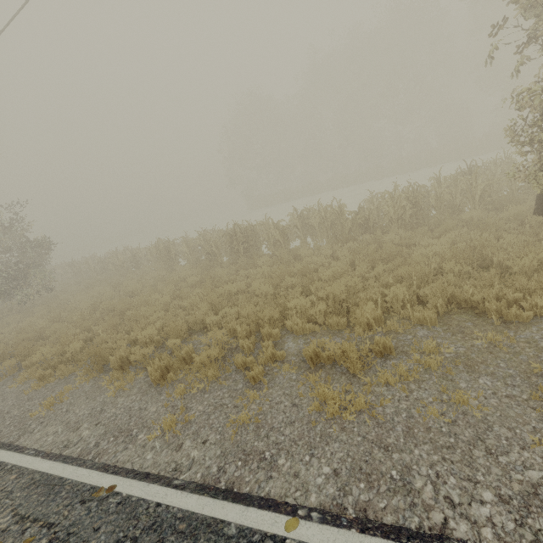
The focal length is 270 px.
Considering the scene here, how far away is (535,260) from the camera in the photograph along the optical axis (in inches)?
201

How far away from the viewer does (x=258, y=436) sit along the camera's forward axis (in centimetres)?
380

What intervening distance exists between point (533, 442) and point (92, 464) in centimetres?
561

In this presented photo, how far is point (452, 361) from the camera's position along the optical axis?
13.2 feet

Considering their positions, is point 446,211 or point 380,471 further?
point 446,211

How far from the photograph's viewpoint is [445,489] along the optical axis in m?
2.62

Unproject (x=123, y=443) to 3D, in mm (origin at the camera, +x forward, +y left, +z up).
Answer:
(4367, 2381, -2764)

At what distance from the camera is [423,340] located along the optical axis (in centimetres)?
463

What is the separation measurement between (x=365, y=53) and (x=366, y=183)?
1370cm

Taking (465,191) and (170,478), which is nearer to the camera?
(170,478)

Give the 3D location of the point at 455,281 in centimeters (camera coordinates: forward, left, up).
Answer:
(609, -412, -22)

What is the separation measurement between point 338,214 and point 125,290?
10.7 meters

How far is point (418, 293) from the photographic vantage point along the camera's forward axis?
607 cm

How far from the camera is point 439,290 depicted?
5.58 m

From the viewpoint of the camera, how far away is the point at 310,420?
12.5 ft

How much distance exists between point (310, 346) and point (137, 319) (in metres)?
6.55

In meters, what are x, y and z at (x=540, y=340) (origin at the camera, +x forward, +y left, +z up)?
(3.95, -3.90, -1.00)

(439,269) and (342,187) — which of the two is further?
(342,187)

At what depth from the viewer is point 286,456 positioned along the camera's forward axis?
3.41 metres

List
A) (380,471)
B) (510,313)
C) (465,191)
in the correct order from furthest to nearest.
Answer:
(465,191) → (510,313) → (380,471)

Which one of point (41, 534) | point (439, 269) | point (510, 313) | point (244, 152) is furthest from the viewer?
point (244, 152)
